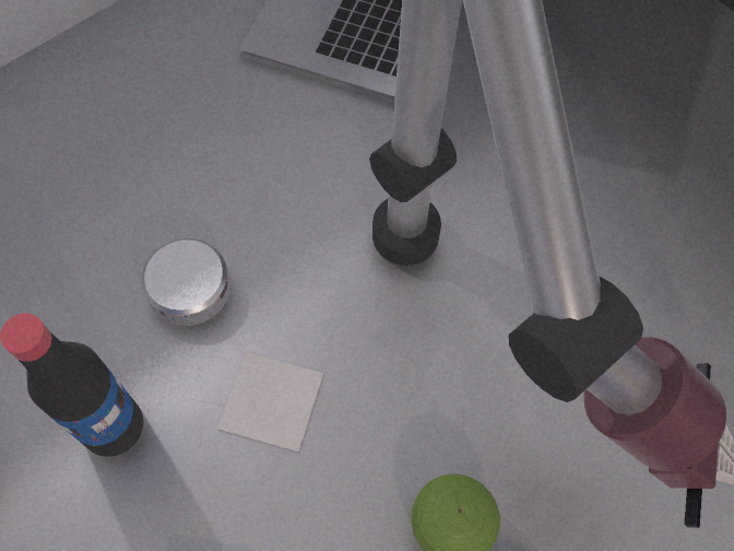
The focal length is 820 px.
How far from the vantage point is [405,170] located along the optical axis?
708 mm

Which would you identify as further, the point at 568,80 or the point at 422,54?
the point at 568,80

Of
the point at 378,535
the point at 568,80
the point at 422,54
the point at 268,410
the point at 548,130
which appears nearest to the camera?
the point at 548,130

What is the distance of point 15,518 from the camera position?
73.8 centimetres

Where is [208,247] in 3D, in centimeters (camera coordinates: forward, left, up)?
(82.2, 15.9, 2.8)

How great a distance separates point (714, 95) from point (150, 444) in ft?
2.387

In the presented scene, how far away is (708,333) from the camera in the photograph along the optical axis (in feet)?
2.696

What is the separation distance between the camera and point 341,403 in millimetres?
787

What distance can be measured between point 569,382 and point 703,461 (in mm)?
151

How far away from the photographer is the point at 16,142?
36.18 inches

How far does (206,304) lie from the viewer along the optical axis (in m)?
0.796

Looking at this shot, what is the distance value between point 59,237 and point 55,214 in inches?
1.17

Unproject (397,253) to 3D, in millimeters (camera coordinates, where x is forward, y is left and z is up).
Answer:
(828, -30, 23)

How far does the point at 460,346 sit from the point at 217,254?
258 millimetres

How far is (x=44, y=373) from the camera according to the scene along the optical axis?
0.600 m

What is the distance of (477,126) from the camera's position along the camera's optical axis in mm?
932

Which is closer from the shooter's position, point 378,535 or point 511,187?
point 511,187
